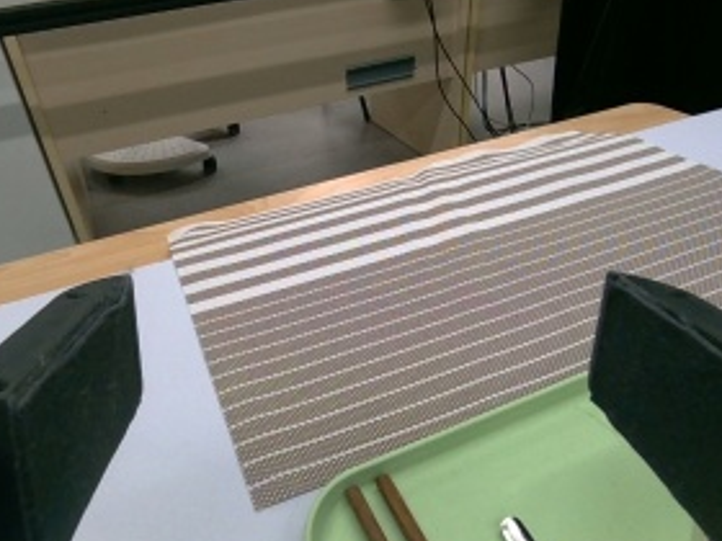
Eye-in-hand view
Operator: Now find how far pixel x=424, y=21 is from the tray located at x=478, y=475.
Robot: 145.9 centimetres
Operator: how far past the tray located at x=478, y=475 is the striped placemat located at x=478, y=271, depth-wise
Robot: 13.0 centimetres
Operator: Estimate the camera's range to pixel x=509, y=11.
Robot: 159.7 centimetres
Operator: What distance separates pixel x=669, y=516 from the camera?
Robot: 24.3 centimetres
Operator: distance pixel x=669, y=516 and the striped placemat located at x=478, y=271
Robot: 18.3 centimetres
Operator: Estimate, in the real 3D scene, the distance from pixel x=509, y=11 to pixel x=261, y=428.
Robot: 161.0 centimetres
